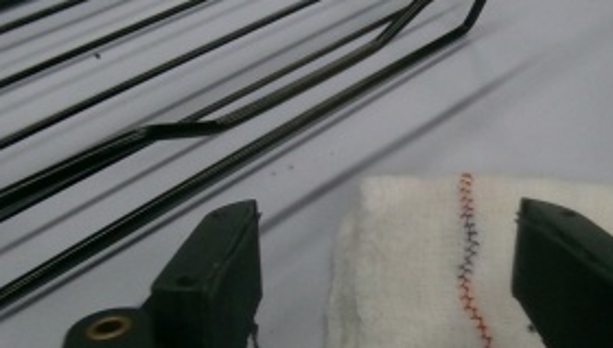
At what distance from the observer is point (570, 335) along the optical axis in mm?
75

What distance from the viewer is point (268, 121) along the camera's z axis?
16.9 centimetres

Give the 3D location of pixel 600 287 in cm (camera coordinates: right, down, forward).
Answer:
(4.4, 1.7, 6.8)

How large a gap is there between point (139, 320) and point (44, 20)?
16.4 centimetres

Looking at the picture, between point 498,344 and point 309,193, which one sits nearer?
point 498,344

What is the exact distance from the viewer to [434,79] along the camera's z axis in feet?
0.602

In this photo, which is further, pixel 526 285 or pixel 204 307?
pixel 526 285

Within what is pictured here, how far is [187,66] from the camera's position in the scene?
18.0cm

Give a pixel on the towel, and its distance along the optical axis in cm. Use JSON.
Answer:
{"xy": [443, 318], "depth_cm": 11.8}

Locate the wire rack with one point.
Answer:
(95, 88)

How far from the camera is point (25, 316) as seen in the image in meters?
0.131

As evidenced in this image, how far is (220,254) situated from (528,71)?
16.2 cm

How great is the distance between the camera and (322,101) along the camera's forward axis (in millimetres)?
174

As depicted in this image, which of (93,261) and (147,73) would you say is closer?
(93,261)

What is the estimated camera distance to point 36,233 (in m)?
0.144

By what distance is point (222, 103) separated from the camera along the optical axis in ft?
0.562

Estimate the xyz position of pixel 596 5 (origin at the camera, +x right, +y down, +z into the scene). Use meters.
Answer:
(0.132, -0.076, 0.212)

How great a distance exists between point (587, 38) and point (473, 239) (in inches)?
5.04

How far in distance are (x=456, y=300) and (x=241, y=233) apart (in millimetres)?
66
